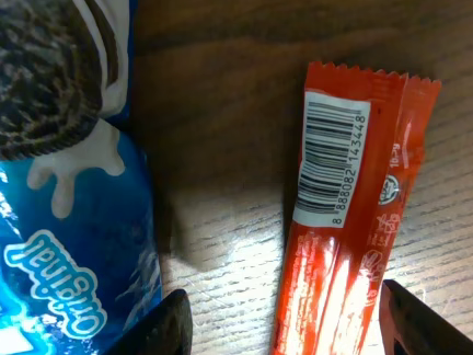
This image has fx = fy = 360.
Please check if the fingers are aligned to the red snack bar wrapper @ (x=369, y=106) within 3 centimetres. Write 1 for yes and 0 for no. 0
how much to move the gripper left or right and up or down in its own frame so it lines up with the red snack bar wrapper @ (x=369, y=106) 2.2 centimetres right, 5.3 centimetres up
